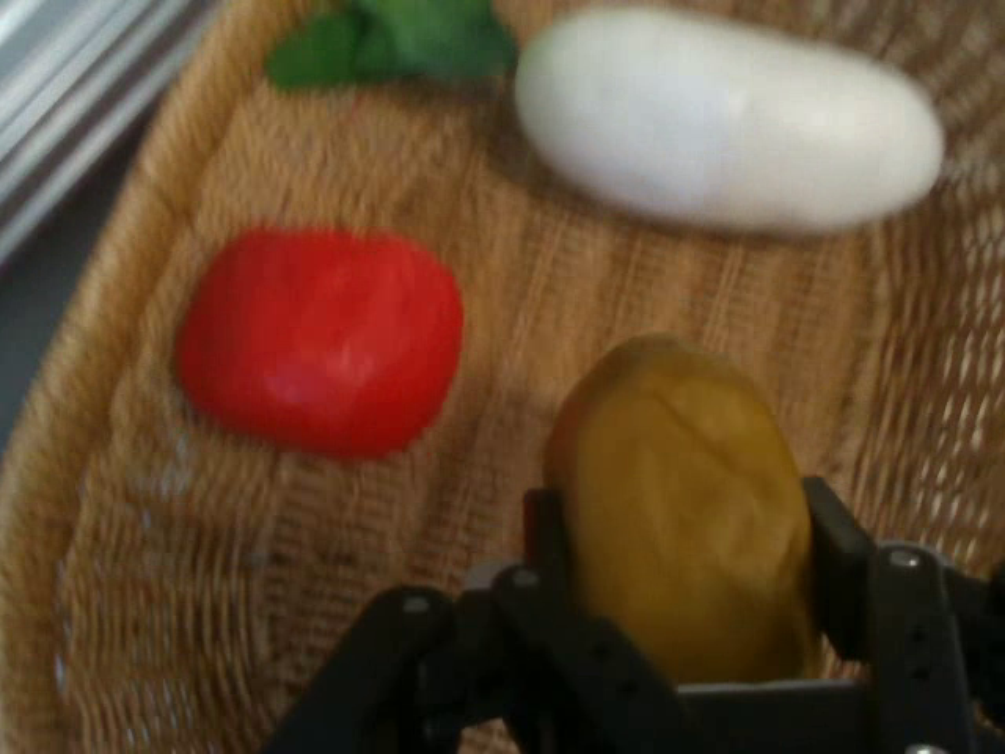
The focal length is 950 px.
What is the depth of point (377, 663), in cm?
11.7
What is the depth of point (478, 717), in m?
0.132
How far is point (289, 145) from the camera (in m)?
0.298
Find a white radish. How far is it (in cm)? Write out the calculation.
Pixel: (729, 118)
Endpoints: (515, 80), (938, 174)
Apparent size = sqrt((938 - 515)^2 + (174 - 80)^2) = 433 px
True size: about 13.0 cm
Depth = focal length * true size / apparent size = 950 * 13.0 / 433 = 28.5 cm
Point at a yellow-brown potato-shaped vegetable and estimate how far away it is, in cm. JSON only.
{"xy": [679, 505], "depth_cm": 15.8}
